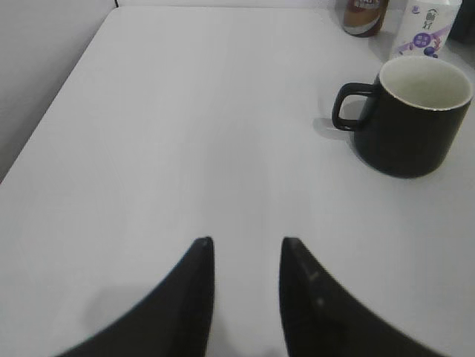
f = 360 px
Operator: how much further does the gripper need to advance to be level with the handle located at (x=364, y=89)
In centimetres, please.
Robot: 25.1 centimetres.
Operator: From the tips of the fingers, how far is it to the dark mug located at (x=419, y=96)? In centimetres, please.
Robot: 33.1 centimetres.
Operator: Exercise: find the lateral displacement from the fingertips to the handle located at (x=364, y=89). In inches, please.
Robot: Right by 4.6 inches.
